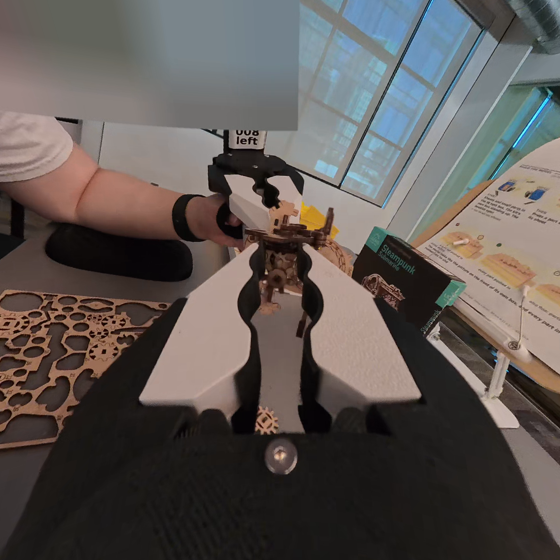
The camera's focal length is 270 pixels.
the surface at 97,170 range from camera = 0.38 m
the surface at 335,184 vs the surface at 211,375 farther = the surface at 335,184
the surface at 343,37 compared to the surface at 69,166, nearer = the surface at 69,166
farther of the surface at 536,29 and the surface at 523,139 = the surface at 523,139
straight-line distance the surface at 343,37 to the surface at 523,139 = 2.86 m
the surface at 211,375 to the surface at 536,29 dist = 3.79 m
